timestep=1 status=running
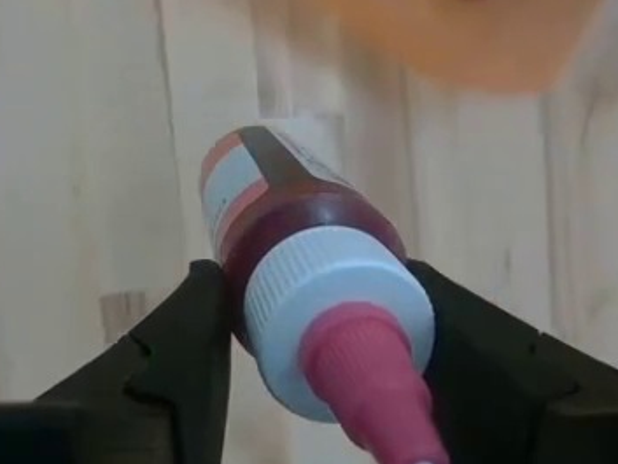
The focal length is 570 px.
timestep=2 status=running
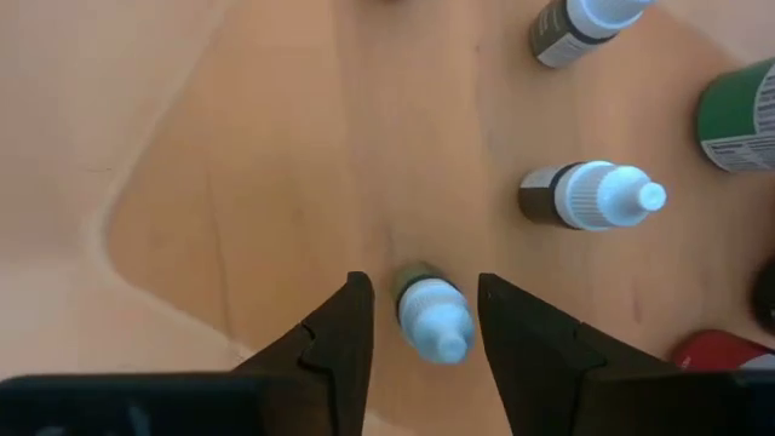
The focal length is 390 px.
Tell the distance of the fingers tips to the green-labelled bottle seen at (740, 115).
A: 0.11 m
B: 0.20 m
A
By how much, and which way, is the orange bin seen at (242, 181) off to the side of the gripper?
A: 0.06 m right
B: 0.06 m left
B
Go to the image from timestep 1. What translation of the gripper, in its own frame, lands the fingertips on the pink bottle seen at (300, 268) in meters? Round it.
0.00 m left; 0.01 m up; 0.02 m back.
